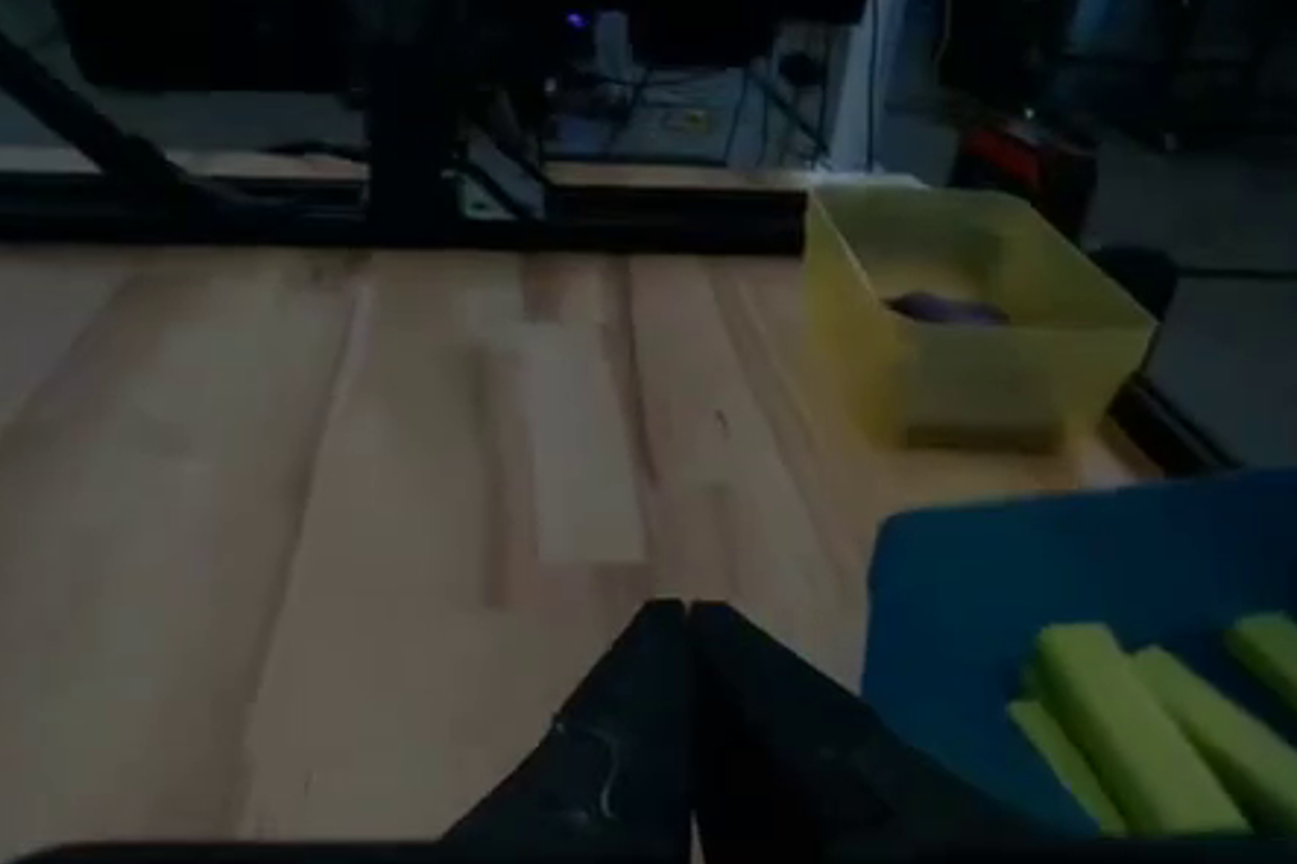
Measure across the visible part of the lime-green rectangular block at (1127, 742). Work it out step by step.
Actual size ≈ 2.7 cm
Edges: (1092, 768), (1166, 714)
Apparent size = √((1166 - 1092)² + (768 - 714)²) = 92 px
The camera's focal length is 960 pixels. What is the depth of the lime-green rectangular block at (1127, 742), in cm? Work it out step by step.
Distance = focal length · actual size / apparent size = 960 · 2.7 / 92 = 28.2 cm
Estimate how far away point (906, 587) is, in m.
0.296
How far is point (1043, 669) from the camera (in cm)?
30.0
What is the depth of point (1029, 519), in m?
0.307
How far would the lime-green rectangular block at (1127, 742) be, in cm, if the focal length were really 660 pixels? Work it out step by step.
Distance = focal length · actual size / apparent size = 660 · 2.7 / 92 = 19.4 cm
